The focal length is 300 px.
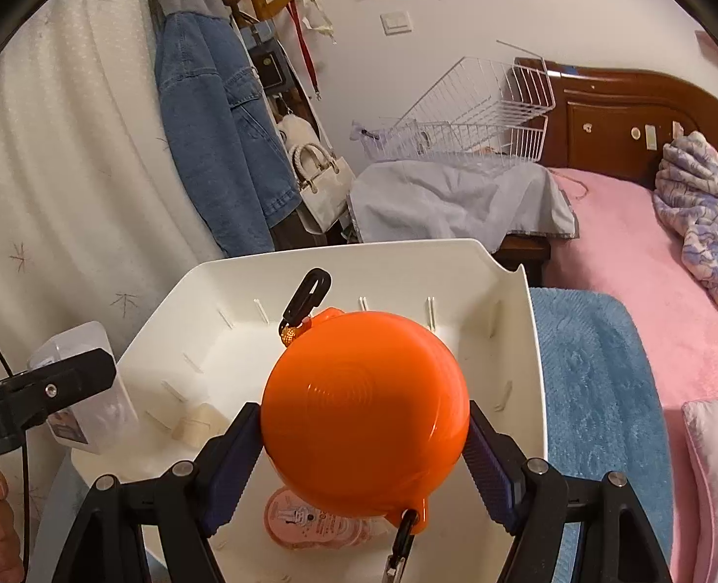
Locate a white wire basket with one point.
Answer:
[484, 111]

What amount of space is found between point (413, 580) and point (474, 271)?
21.5 cm

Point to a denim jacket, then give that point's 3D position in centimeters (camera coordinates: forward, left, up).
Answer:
(209,126), at (49.6, 30.2, 34.7)

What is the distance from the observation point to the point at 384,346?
0.314 ft

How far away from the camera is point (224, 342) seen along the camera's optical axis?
1.040 feet

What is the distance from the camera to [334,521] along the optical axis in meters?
0.139

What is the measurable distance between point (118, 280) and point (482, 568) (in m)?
0.638

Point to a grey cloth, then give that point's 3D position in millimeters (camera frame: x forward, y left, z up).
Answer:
(454,199), at (664, -222, 221)

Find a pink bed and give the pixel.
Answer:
(651, 283)

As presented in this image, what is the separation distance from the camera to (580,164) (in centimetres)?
70.9

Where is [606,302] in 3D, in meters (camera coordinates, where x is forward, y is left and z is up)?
(0.225, -0.246, -0.003)

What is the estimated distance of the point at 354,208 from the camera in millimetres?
687

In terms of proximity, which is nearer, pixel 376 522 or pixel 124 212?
pixel 376 522

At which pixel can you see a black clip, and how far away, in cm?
(308, 292), 13.0 cm

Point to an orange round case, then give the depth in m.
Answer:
(364, 409), 0.086 m

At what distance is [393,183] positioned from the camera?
739 millimetres

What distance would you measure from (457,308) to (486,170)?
560 millimetres

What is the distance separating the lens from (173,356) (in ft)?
0.854

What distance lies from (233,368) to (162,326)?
8.6 cm

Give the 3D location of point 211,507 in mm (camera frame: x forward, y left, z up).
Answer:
(56, 39, -54)

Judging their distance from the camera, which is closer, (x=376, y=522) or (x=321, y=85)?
(x=376, y=522)

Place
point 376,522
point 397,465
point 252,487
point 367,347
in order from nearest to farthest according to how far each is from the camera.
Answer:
point 397,465
point 367,347
point 376,522
point 252,487

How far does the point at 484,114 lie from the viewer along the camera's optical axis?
2.716ft
